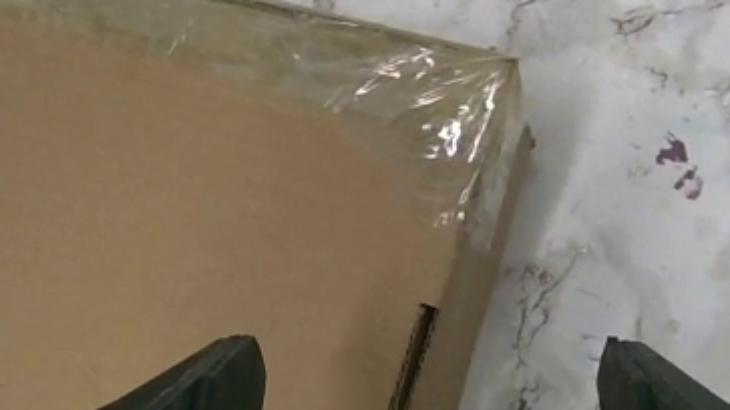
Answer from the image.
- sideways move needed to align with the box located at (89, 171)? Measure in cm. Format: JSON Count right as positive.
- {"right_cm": -9.2}
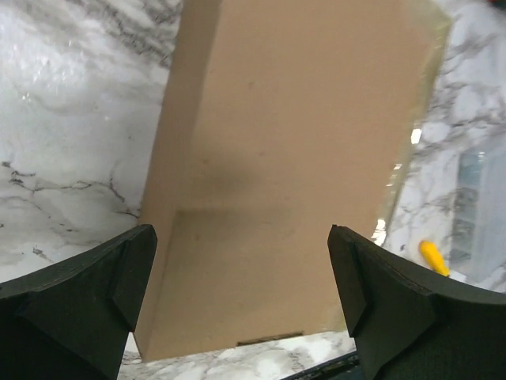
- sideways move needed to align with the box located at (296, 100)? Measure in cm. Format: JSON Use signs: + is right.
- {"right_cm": 3.0}
